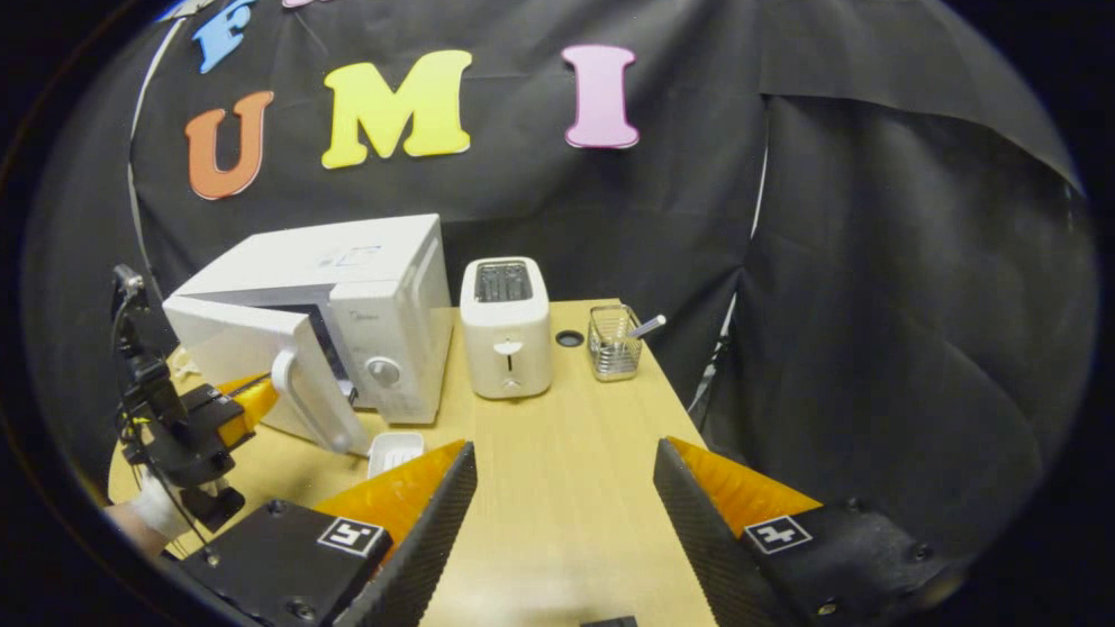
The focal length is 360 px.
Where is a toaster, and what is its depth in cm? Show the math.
Location: (507, 328)
Opposite edges: (463, 331), (548, 324)
Span in the image = √((548 − 463)² + (331 − 324)²) = 85 px
Real span ≈ 11.5 cm
Depth = focal length × real span ÷ span in the image = 360 × 11.5 ÷ 85 = 48.7 cm
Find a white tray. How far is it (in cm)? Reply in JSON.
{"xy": [395, 450], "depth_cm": 40.6}
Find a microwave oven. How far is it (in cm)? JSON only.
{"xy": [357, 276], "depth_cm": 37.1}
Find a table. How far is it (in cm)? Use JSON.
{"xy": [558, 501], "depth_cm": 37.0}
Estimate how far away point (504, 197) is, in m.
0.795
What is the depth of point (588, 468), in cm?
41.7
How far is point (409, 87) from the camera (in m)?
0.635
